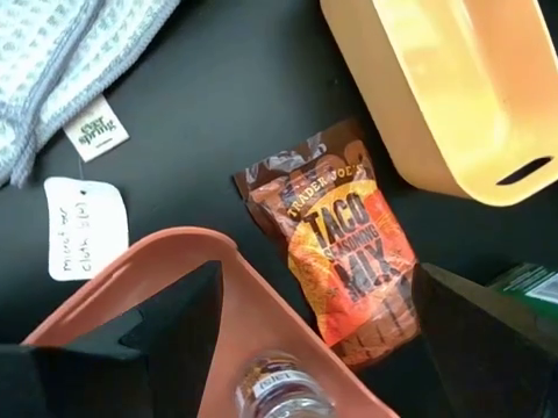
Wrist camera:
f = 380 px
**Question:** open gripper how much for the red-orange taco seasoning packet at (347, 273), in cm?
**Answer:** I'd say 6.5cm.

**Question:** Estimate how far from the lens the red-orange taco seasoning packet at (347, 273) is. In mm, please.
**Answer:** Somewhere near 201mm.

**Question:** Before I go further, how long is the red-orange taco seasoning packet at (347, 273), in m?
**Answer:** I'd say 0.122m.

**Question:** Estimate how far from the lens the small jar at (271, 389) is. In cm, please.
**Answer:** 17.0cm, roughly.

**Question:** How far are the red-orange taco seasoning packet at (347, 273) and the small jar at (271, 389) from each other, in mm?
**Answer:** About 70mm, straight-line.

